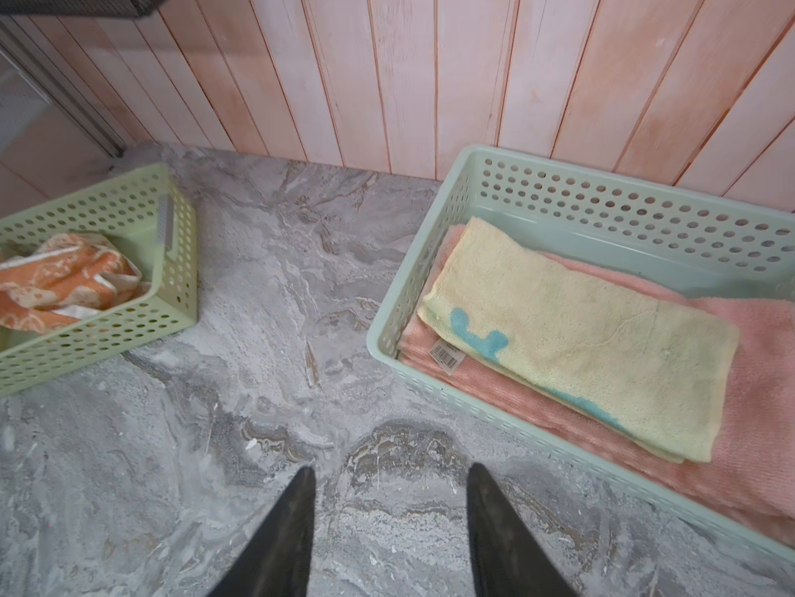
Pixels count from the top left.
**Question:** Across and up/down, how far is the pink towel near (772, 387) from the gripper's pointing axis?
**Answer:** 11.2 in to the right; 3.2 in down

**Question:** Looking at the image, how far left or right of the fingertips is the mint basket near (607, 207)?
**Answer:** 9.1 in to the right

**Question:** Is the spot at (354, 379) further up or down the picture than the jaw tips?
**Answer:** up

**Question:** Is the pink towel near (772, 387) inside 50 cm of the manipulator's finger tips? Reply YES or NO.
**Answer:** YES

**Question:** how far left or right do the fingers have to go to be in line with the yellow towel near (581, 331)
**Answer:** 7.0 in to the right

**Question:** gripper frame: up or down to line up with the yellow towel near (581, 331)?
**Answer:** down

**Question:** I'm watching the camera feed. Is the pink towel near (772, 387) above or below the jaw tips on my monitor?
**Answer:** above

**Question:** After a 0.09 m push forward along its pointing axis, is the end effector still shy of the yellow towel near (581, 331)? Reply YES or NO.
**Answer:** YES

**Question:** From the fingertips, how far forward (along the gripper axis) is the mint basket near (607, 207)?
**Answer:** 11.3 in

